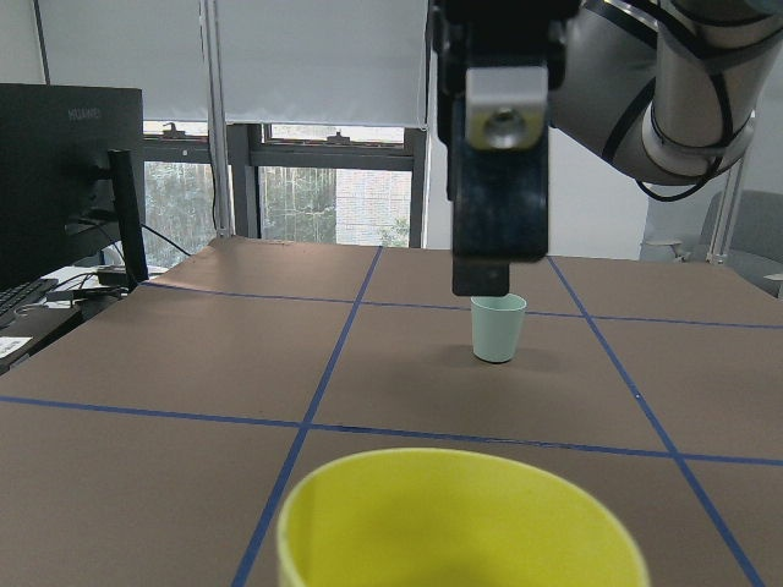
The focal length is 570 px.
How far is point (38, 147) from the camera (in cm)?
92.6
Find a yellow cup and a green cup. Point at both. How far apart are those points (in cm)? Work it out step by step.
Yellow cup: at (395, 516), depth ≈ 14.0 cm
Green cup: at (498, 317), depth ≈ 76.8 cm
Gap in the image plane ≈ 14.6 cm
Depth gap = 76.8 - 14.0 = 62.8 cm
Total distance = sqrt(gap in the image plane^2 + depth gap^2) = sqrt(14.6^2 + 62.8^2) = 64.5 cm
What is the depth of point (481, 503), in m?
0.142
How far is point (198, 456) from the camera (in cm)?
56.8
